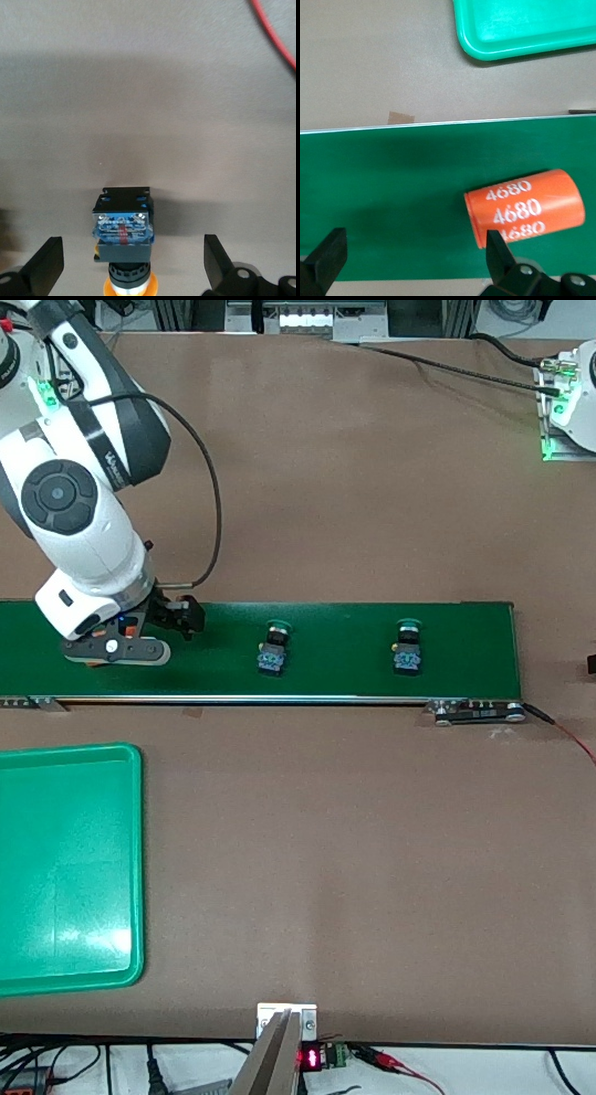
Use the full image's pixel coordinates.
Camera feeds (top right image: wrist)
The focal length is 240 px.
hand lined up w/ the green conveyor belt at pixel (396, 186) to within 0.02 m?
No
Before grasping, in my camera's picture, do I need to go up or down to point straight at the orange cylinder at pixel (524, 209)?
Up
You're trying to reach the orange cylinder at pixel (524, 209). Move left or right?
Right
